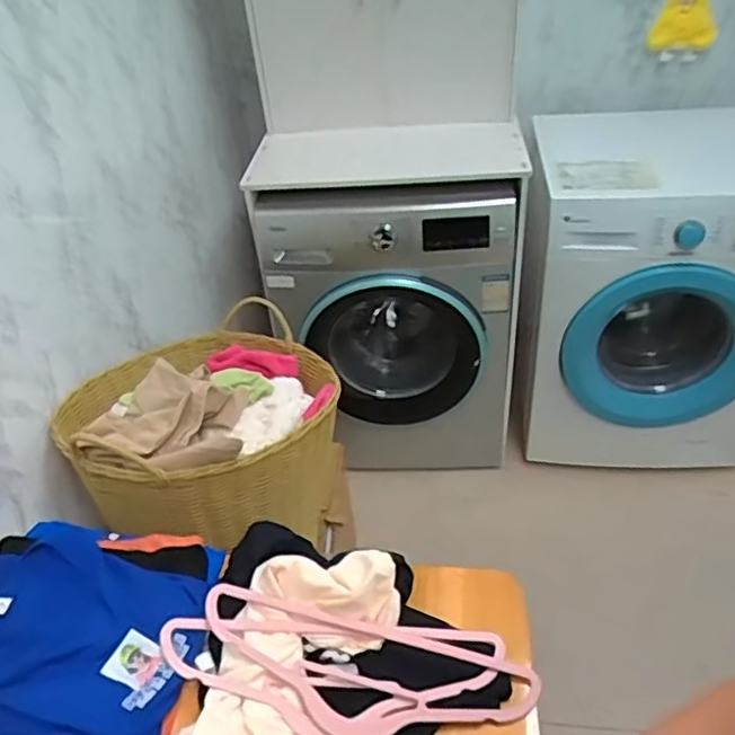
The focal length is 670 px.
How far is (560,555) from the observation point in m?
2.128

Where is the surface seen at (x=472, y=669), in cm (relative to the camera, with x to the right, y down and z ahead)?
(12.4, 35.5, 78.3)

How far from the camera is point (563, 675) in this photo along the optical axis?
7.059 feet

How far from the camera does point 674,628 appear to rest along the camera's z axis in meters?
2.117

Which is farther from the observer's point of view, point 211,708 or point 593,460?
point 593,460

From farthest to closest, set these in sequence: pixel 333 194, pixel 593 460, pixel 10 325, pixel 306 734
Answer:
pixel 593 460
pixel 333 194
pixel 10 325
pixel 306 734

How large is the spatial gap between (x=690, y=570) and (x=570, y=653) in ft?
1.514

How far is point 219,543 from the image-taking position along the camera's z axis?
1076mm

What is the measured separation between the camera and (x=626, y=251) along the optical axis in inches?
63.43

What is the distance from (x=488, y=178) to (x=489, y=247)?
188 mm

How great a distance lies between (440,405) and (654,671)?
3.839 feet

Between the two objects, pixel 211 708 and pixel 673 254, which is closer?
pixel 211 708

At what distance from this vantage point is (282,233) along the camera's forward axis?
1.553m

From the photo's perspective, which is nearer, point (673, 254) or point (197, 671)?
point (197, 671)

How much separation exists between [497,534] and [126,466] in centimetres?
142.1

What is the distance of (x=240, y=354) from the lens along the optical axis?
4.062ft

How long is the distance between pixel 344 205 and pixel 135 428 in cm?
79.6

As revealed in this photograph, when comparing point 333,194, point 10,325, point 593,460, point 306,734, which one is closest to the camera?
point 306,734

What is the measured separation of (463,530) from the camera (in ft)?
6.872

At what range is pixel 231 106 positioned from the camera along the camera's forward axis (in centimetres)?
190.8

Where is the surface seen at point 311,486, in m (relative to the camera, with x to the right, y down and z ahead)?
(-0.119, 0.253, 1.417)

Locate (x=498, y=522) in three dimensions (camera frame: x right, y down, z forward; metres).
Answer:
(0.413, 0.487, 2.093)

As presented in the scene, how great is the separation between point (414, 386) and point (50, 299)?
1.009 metres
